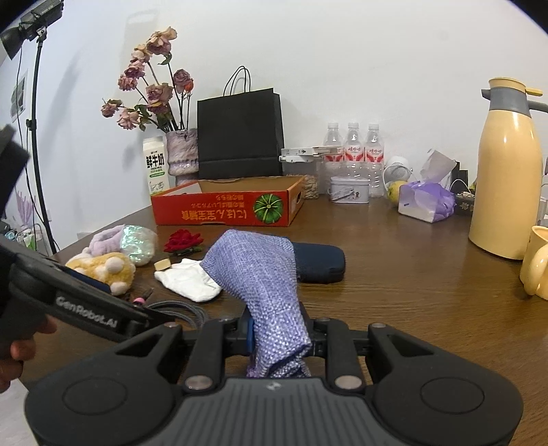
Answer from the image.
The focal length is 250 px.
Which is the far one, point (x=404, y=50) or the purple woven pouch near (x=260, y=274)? point (x=404, y=50)
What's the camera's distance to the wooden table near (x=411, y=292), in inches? 10.3 in
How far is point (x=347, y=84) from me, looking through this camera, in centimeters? 65.1 cm
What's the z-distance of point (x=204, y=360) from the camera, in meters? 0.066 m
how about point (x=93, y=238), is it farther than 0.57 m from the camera no
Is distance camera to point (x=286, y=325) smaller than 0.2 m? yes
